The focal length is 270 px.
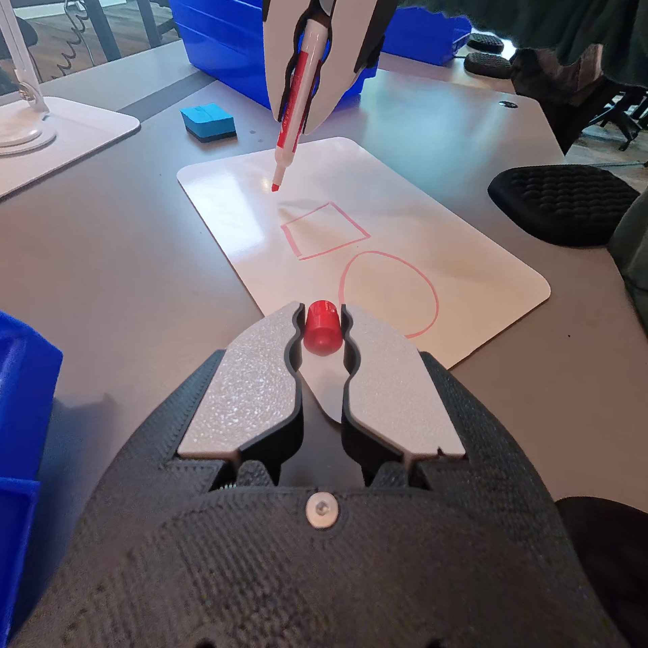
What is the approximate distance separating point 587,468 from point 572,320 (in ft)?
0.383

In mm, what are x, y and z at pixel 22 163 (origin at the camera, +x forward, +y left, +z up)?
(270, 299, 159)

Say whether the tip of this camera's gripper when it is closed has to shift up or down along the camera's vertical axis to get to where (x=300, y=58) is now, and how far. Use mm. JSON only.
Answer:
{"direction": "up", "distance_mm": 191}

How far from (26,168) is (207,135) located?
180 mm

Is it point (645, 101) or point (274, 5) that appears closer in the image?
point (274, 5)

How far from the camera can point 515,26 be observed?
268mm

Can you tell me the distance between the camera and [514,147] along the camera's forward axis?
402 millimetres

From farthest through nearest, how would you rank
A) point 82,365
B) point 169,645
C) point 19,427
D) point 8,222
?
point 8,222 → point 82,365 → point 19,427 → point 169,645

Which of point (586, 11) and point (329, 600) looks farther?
point (586, 11)

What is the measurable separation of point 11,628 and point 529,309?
0.330 meters

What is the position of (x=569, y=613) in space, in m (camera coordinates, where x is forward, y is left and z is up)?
(0.042, -0.038, -0.044)

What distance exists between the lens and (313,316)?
5.06 inches

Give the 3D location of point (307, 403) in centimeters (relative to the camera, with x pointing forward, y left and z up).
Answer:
(16.3, 1.0, -4.8)

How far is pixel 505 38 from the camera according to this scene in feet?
0.948

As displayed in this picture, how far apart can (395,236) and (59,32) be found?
14.449ft

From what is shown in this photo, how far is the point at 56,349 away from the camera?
13.5 cm

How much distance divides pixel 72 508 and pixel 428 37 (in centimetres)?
97.6

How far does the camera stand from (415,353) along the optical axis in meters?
0.094

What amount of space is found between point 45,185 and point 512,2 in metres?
0.469

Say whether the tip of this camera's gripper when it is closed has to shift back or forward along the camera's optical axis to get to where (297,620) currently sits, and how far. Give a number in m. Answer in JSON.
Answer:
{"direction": "back", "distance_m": 0.106}

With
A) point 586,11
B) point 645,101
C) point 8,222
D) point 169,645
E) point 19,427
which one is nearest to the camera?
point 169,645

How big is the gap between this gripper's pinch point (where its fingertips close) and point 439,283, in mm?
129

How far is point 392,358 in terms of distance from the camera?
3.61 inches

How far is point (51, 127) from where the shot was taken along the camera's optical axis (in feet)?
1.008

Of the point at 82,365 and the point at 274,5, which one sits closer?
the point at 82,365

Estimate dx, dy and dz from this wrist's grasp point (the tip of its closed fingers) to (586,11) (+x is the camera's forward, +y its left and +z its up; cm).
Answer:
(10.4, -24.0, 27.6)

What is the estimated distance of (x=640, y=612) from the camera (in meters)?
0.107
